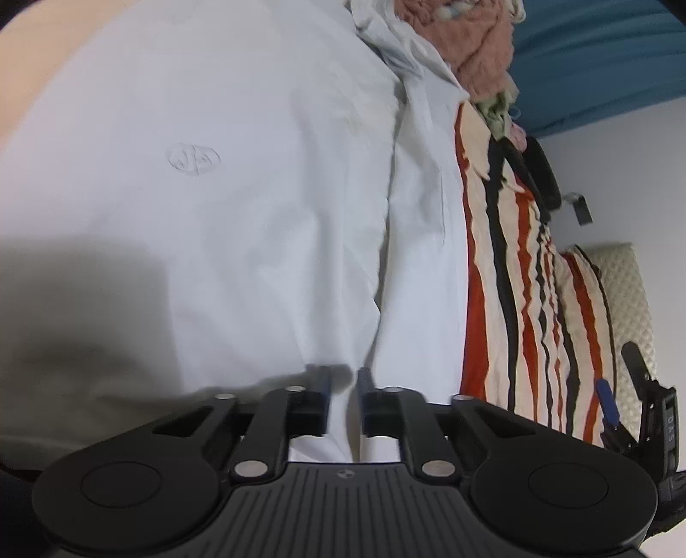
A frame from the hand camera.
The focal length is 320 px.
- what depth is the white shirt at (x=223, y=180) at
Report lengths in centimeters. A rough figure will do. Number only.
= 14
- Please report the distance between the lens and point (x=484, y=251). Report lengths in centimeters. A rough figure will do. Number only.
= 49
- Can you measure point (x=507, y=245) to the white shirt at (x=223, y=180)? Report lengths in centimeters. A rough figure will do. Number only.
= 63
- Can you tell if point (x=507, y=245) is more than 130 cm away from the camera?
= No.
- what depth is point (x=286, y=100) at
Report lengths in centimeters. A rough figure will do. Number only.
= 18
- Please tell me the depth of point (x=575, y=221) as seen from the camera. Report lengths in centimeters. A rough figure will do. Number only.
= 146
